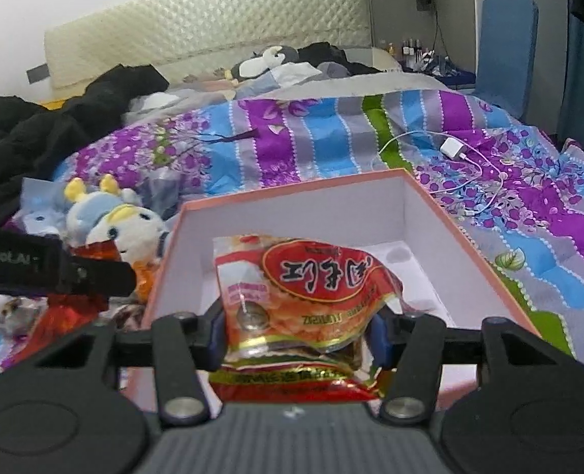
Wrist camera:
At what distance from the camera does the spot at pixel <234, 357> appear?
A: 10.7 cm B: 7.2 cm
A: 10.7 cm
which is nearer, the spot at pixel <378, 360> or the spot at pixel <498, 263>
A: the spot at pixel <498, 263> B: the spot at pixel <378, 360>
B: the spot at pixel <378, 360>
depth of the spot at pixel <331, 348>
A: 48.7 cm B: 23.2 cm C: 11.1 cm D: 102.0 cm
C: 11.1 cm
